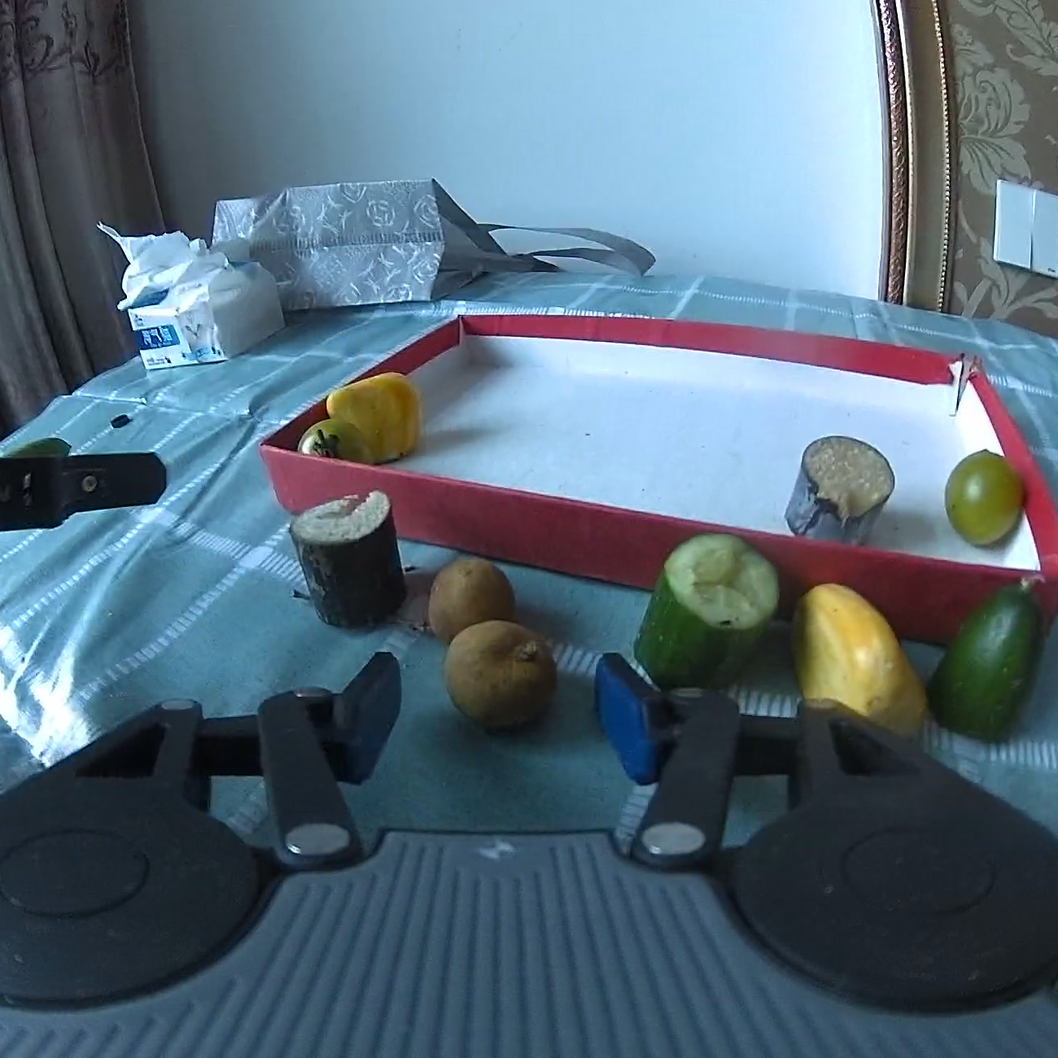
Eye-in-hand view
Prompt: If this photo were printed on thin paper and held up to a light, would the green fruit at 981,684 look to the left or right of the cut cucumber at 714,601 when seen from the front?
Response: right

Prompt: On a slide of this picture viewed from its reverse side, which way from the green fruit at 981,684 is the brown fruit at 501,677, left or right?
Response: right

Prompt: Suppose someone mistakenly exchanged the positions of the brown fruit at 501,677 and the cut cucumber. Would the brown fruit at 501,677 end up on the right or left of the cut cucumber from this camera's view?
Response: right

